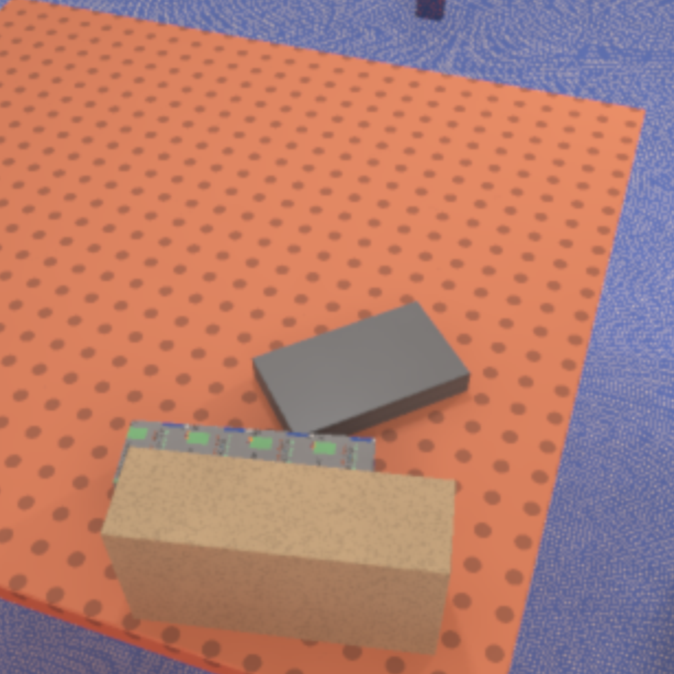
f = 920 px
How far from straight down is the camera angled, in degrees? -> 43°.
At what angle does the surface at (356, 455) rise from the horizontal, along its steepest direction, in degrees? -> 0°.
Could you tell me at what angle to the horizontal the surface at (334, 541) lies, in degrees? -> 0°.
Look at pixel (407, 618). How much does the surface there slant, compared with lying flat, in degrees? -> 90°.
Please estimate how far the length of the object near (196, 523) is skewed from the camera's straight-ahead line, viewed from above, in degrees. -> 82°.
